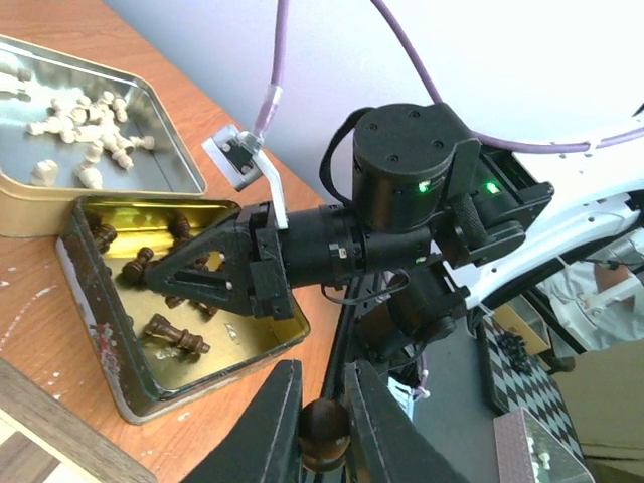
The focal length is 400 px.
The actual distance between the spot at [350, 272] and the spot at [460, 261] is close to 79 millimeters.
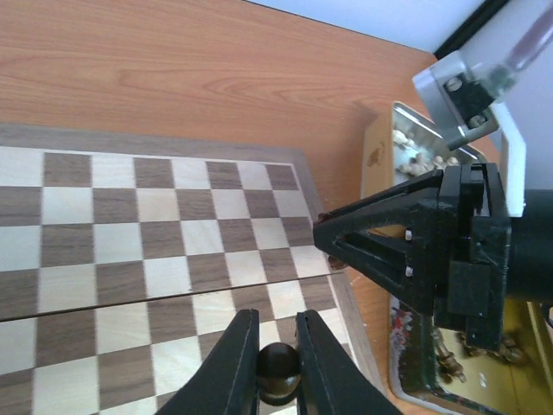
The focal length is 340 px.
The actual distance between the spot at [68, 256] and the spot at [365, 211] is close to 191 millimeters.
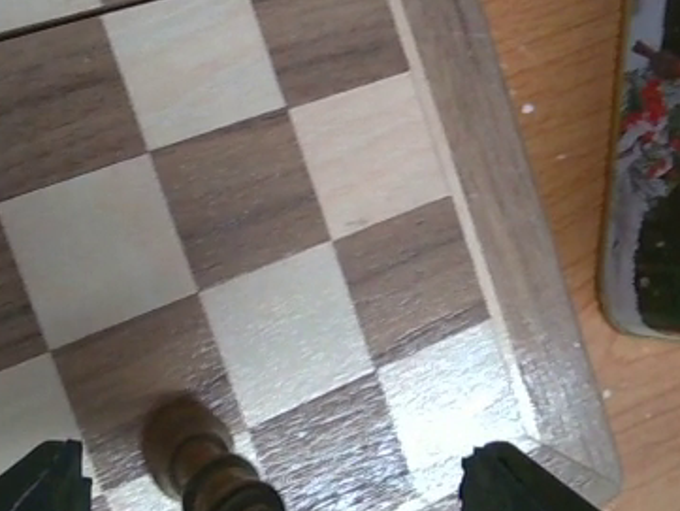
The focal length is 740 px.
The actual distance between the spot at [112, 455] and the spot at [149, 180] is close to 54 millimeters.
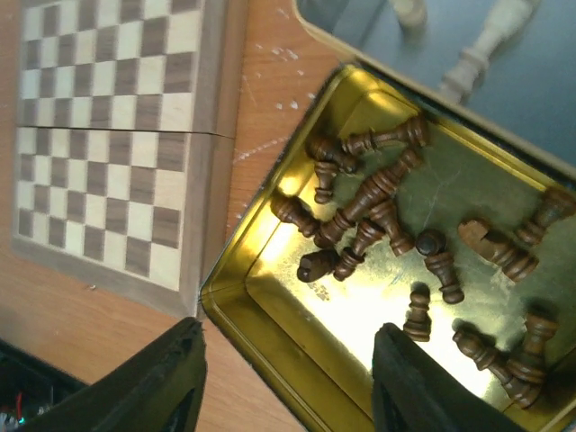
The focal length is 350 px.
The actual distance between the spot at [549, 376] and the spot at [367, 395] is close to 100 millimeters.
